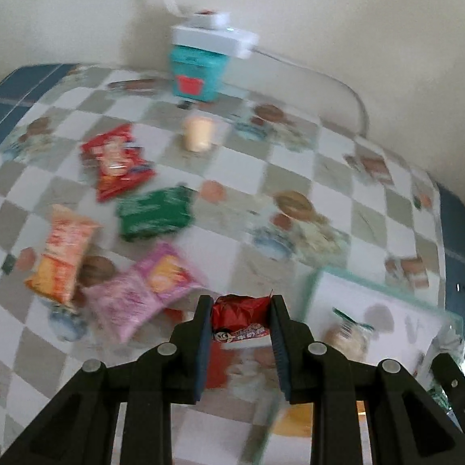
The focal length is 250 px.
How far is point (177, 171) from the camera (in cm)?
29.2
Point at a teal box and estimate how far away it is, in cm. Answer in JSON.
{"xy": [197, 69], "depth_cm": 29.0}
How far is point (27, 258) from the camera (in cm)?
21.3
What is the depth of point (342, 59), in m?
0.283
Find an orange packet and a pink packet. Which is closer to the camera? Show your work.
Orange packet: at (53, 279), depth ≈ 18.5 cm
Pink packet: at (163, 270), depth ≈ 21.2 cm
Comparison: 18.5 < 21.2
Answer: orange packet
